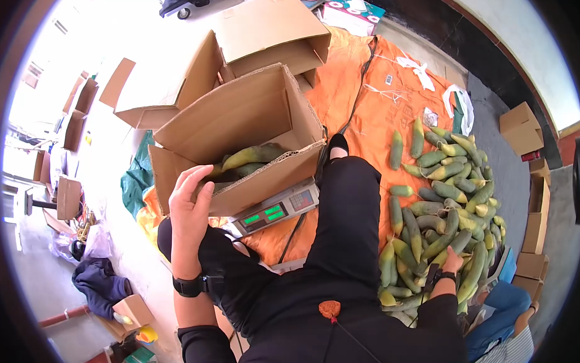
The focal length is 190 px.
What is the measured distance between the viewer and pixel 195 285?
10.10 inches

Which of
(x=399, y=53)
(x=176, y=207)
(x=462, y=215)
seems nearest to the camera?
(x=176, y=207)

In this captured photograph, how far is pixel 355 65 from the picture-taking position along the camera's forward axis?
2.722ft

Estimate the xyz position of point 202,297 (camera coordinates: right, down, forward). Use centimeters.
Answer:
(-15.2, 19.9, 26.4)

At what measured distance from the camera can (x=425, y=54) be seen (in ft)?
2.966

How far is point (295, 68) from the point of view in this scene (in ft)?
2.192

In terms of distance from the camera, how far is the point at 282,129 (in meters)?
0.648

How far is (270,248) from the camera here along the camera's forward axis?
0.742 meters

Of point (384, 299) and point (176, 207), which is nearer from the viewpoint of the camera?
point (176, 207)

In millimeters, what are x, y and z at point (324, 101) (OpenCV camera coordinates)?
(152, -361, 804)

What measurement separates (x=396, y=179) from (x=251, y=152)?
0.629m

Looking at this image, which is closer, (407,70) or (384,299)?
(384,299)

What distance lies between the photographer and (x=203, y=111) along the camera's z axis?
1.216 ft

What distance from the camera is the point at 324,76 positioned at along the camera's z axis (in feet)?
2.705

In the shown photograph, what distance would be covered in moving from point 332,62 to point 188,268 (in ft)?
3.419

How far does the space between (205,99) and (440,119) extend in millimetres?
1137

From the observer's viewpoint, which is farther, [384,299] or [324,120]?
[324,120]

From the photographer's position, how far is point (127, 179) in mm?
762

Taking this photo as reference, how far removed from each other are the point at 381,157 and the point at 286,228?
0.510 metres

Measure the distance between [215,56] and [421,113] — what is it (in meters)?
1.014

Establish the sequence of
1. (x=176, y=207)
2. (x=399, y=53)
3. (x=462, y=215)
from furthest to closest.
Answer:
1. (x=399, y=53)
2. (x=462, y=215)
3. (x=176, y=207)

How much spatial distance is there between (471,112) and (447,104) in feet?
0.796

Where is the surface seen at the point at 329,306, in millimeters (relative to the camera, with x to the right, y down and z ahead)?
(62, 201, 257)
